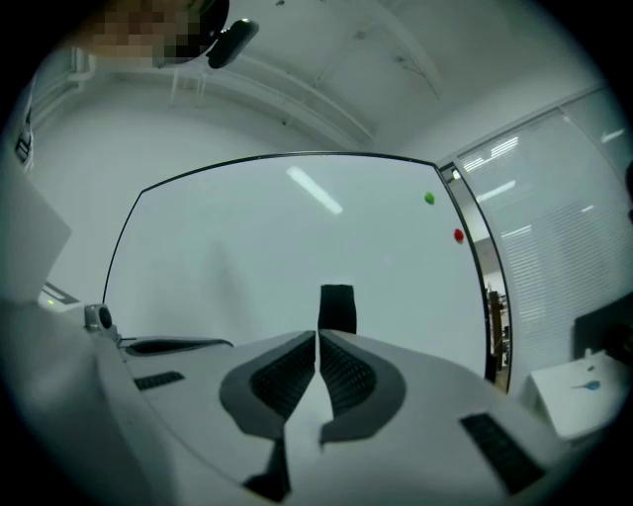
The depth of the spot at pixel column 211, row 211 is 31.5cm.
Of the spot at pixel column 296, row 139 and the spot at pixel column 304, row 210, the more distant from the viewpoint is the spot at pixel column 296, row 139.
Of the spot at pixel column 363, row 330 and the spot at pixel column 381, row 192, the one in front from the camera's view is the spot at pixel column 363, row 330.
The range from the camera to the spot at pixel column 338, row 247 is 27.4cm.
